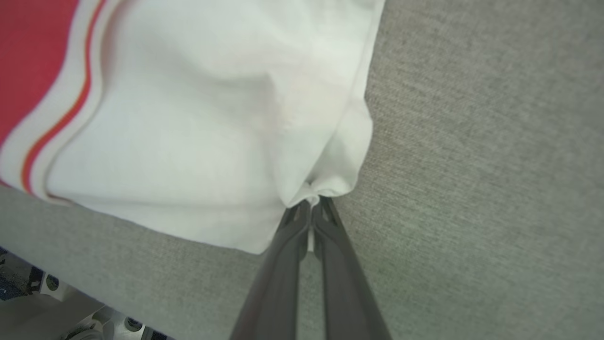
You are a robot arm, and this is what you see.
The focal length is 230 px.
Relative to the camera, point (264, 46) sits at a depth of 3 in.
From where the picture was taken, point (162, 238) is about 4 in away.
Measured from the camera, point (547, 84) is 3 in away.
The 3D distance between point (329, 23) and point (162, 238) comes to 4 in.
The distance of point (264, 46) from point (462, 44) is about 3 in.
The distance from the camera to point (462, 44) is 3 in.
